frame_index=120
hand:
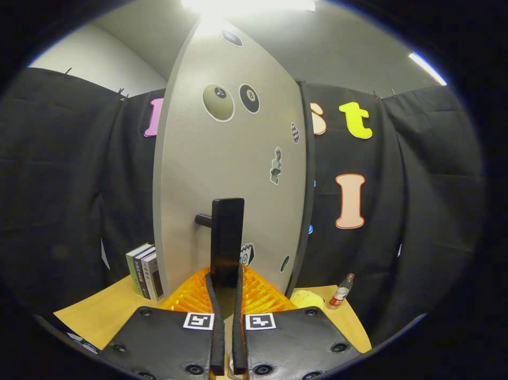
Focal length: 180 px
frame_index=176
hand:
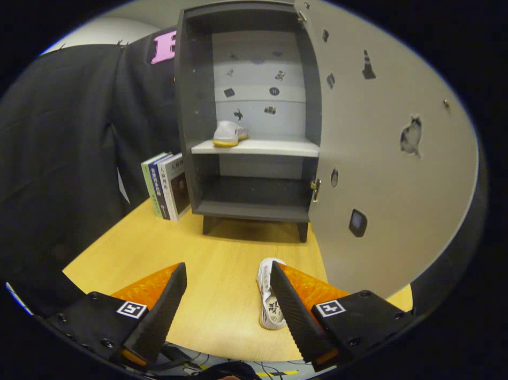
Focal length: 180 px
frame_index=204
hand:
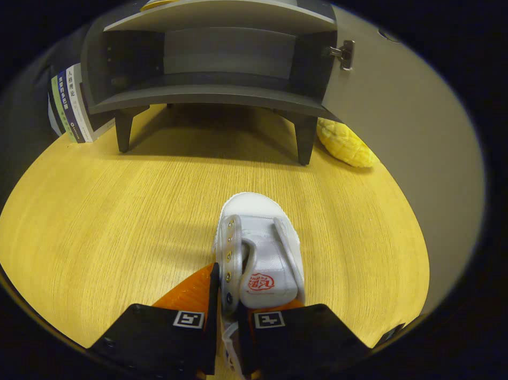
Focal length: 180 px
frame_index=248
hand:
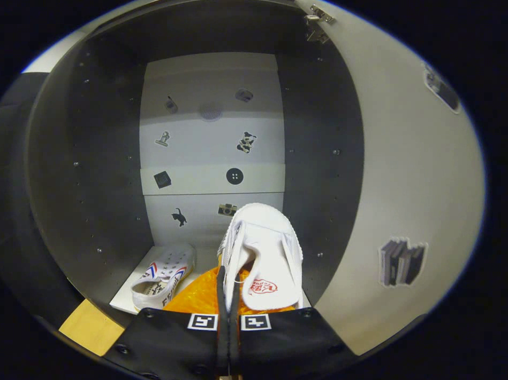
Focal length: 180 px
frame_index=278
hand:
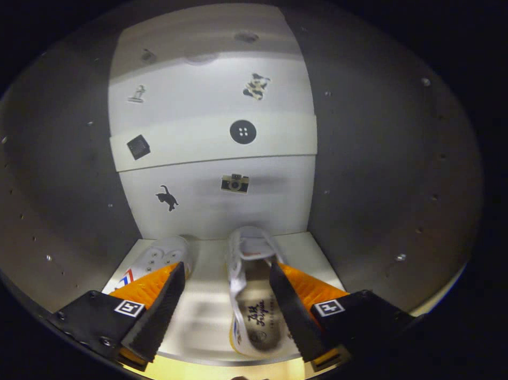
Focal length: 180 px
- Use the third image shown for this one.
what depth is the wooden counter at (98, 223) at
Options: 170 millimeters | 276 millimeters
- 170 millimeters
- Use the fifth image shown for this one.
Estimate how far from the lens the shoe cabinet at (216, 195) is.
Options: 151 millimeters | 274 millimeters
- 274 millimeters
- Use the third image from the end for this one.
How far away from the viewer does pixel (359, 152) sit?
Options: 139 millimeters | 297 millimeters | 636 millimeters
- 297 millimeters
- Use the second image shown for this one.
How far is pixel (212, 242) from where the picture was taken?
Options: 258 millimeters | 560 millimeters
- 560 millimeters
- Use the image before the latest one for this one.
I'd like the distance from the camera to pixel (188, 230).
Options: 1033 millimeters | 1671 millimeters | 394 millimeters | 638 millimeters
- 394 millimeters
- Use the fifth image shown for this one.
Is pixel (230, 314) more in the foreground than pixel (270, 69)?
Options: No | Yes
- Yes
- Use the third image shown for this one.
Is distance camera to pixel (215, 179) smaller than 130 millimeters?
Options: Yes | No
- No
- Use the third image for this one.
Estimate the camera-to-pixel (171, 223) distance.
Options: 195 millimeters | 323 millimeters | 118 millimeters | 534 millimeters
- 195 millimeters
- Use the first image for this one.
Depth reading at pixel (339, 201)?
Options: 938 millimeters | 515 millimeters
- 515 millimeters
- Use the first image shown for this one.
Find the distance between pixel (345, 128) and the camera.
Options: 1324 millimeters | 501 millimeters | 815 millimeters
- 501 millimeters
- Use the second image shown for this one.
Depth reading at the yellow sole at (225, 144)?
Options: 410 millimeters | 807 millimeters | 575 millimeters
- 410 millimeters
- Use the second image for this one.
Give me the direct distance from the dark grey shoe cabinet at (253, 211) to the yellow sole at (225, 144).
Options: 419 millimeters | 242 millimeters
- 242 millimeters
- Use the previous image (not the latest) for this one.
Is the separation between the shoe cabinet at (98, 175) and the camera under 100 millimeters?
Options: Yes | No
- No
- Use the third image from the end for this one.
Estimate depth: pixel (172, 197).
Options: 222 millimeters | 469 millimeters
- 222 millimeters
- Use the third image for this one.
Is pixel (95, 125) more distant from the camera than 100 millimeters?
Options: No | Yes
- Yes
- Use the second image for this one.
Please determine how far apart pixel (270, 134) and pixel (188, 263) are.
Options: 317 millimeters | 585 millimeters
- 585 millimeters
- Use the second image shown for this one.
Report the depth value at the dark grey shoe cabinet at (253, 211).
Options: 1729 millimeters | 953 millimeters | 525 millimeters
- 525 millimeters
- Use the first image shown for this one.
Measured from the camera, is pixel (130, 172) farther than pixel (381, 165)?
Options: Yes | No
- Yes
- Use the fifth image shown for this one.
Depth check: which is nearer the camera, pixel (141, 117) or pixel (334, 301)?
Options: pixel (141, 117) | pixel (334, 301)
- pixel (334, 301)
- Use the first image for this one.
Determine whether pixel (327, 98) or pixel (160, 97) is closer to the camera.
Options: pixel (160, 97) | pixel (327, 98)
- pixel (327, 98)
